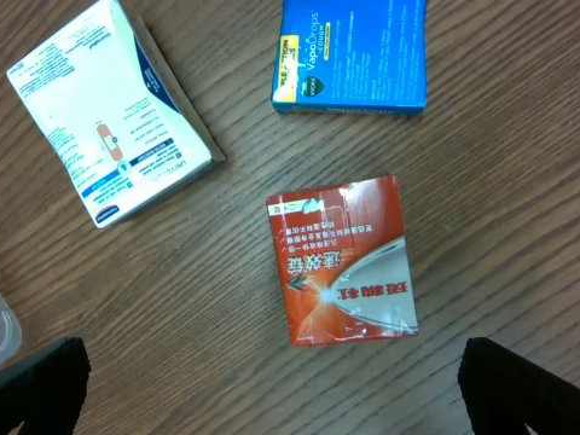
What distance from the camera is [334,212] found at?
215mm

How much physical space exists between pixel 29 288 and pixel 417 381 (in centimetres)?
27.0

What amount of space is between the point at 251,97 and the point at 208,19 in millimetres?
57

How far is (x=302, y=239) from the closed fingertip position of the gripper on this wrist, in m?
0.125

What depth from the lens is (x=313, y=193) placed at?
21.5 cm

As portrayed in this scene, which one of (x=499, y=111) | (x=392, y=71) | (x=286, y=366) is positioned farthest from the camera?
(x=286, y=366)

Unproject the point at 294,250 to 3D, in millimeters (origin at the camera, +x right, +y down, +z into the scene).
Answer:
(2, 18, 218)

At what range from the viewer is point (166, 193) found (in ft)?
0.731

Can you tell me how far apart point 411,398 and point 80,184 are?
23.7cm

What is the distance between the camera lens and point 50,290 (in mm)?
267

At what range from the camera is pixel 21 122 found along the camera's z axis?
26.1cm

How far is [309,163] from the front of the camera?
243 mm

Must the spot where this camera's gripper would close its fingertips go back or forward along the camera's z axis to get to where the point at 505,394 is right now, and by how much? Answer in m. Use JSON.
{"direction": "back", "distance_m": 0.017}

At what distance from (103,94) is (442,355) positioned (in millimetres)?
252

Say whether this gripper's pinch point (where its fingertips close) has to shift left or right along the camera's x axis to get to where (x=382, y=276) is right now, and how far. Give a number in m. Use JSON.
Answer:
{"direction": "right", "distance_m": 0.055}

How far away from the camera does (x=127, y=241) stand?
0.259 m

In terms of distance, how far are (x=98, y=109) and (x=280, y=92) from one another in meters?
0.103

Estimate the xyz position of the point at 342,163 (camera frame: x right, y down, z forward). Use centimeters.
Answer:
(3.2, -3.3, 24.1)

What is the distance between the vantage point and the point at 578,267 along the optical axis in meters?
0.232

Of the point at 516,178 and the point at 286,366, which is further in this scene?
the point at 286,366

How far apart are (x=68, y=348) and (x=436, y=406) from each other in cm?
23.0

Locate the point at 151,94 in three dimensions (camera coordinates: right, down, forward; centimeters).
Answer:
(-7.7, -6.8, 21.3)

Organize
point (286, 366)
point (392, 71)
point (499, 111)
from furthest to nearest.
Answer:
point (286, 366) > point (499, 111) > point (392, 71)

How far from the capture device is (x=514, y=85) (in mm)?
228

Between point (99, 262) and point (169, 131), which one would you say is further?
point (99, 262)

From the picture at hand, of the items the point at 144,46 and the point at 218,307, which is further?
the point at 218,307

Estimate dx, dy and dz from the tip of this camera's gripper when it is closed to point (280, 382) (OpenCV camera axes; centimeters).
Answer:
(-0.1, 7.3, 16.0)
